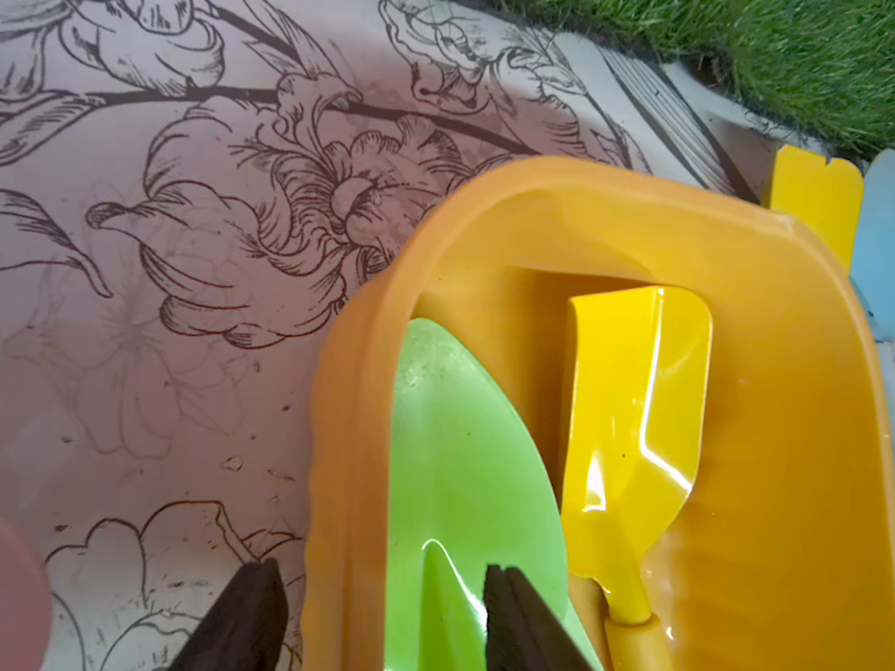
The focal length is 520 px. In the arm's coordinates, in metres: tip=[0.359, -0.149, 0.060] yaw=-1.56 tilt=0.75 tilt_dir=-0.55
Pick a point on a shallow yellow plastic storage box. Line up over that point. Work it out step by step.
Shallow yellow plastic storage box: at (773, 571)
Where the gripper would land: (309, 532)
Gap right in the picture ≈ 0.129 m
Gap up in the picture ≈ -0.016 m
Picture right, in the arm's axes = (cos(yaw), sin(yaw)) = (cos(-1.56), sin(-1.56)) = (0.011, -1.000)
Picture up, in the arm's axes = (-sin(yaw), cos(yaw)) = (1.000, 0.011)
Move = gap right * picture right + gap up * picture up = 0.129 * (0.011, -1.000) + (-0.016) * (1.000, 0.011) = (-0.015, -0.129) m
Goal = tip + move = (0.359, -0.149) + (-0.015, -0.129) = (0.344, -0.278) m
Distance to move = sqrt((-0.015)^2 + (-0.129)^2) = 0.130 m
Already lined up (within 0.02 m)? 0.130 >= 0.02, so no
